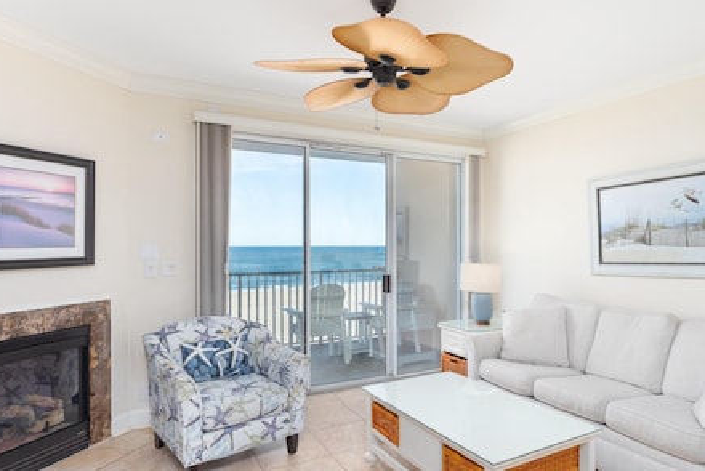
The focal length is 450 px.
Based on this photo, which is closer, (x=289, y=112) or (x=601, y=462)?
(x=601, y=462)

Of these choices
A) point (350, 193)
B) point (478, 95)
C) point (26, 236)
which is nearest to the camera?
point (26, 236)

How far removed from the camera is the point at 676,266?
294 cm

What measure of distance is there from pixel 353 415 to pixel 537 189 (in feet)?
8.67

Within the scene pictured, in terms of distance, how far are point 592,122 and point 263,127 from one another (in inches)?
108

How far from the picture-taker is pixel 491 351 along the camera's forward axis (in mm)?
3551

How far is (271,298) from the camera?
165 inches

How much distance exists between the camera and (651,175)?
312cm

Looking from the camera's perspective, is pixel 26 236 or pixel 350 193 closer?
pixel 26 236

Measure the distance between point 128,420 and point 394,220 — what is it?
2.77 meters

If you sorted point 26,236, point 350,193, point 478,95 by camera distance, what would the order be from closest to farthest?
1. point 26,236
2. point 478,95
3. point 350,193

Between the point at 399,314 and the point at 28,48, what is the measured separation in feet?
11.5

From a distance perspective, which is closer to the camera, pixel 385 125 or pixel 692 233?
pixel 692 233

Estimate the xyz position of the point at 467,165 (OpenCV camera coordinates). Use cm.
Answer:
(125, -74, 478)

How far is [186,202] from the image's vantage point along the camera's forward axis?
370 centimetres

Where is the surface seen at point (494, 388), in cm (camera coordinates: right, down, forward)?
(91, 98, 278)

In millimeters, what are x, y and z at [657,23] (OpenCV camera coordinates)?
(1723, -1195, 2418)

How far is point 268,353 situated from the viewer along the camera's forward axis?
3191 mm

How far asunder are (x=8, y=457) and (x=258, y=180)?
2.45 m

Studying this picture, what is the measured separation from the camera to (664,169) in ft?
9.95

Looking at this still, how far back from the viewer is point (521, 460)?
185 cm

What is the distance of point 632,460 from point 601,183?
2.10 meters

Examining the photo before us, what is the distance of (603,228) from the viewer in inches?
137
